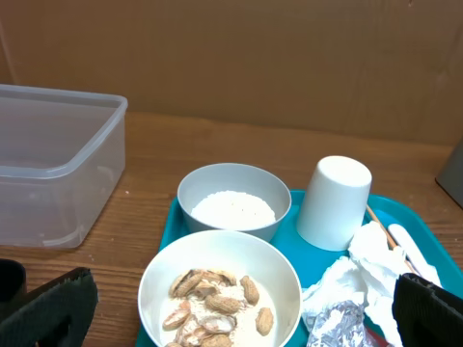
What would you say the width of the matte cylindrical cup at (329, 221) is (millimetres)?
62 mm
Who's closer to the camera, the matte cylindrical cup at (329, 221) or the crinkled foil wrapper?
the crinkled foil wrapper
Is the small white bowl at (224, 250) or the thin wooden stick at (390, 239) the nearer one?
the small white bowl
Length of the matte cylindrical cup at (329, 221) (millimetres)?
101 mm
